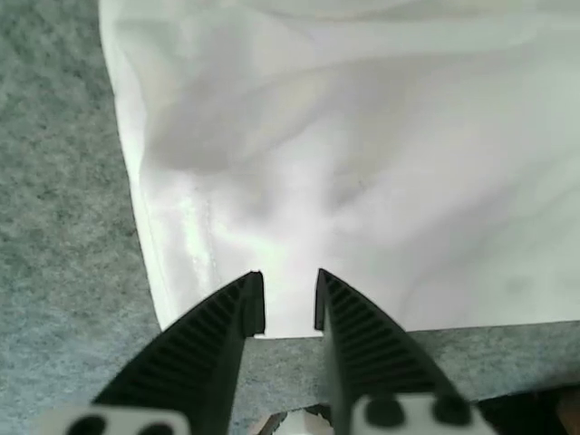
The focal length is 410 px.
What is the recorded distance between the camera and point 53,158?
0.392ft

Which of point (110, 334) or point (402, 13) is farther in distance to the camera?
point (110, 334)

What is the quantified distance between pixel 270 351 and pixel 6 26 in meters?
0.159

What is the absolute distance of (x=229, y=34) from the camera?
0.102 meters

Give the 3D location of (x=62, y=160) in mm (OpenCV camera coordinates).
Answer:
(-66, -17, 120)

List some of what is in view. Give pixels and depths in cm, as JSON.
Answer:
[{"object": "white shirt", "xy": [363, 137], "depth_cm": 12.5}]

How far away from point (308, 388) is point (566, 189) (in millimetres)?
156

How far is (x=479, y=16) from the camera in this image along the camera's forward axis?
0.105 m

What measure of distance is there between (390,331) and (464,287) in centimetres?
9.6

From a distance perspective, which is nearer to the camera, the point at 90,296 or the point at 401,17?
the point at 401,17

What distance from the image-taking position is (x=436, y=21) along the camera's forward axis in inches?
4.13

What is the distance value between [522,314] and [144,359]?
18.2 cm

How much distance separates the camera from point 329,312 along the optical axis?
11.0 centimetres

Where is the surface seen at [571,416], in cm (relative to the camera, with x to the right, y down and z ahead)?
(18.1, 12.6, 25.9)

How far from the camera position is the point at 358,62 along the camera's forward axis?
11.0cm

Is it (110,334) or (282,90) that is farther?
(110,334)

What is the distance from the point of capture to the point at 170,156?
123 mm

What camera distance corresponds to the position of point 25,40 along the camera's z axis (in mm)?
99
